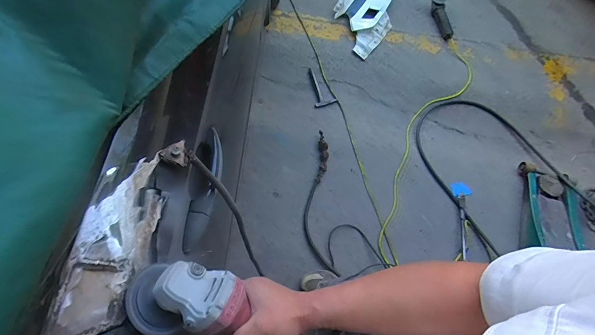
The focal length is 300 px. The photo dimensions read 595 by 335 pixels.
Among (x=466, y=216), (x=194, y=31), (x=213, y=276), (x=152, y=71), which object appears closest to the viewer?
(x=213, y=276)

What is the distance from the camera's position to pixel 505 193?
135.3 centimetres

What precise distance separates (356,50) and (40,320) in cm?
157.6

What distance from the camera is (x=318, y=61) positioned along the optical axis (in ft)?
5.218

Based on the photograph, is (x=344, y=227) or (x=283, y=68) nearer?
(x=344, y=227)

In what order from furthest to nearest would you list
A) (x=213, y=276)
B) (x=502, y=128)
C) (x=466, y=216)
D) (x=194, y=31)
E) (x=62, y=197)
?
(x=502, y=128)
(x=466, y=216)
(x=194, y=31)
(x=213, y=276)
(x=62, y=197)

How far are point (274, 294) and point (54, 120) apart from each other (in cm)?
30.8

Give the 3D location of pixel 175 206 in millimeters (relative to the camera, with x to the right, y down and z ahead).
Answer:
(-188, 60, 470)

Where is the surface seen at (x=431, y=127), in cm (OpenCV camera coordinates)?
(65.9, -19.6, 149.2)

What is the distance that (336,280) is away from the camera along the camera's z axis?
47.00 inches

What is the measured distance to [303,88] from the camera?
155.7cm

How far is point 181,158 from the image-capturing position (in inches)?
17.80

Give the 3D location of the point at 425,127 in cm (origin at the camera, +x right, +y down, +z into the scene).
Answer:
(62.7, -19.4, 149.2)

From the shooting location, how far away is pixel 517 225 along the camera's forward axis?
4.177 feet

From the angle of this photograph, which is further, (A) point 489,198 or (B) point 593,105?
(B) point 593,105

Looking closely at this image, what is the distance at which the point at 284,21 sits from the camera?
164.0 cm

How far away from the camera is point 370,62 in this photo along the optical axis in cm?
155.8

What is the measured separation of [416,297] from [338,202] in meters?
0.993

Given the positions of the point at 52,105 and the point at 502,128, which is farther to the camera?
the point at 502,128

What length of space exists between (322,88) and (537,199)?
1.088m

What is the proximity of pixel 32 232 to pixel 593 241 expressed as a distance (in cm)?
186.6

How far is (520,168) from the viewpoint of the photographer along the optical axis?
4.578 feet

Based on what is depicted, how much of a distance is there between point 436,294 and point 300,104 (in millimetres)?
1249
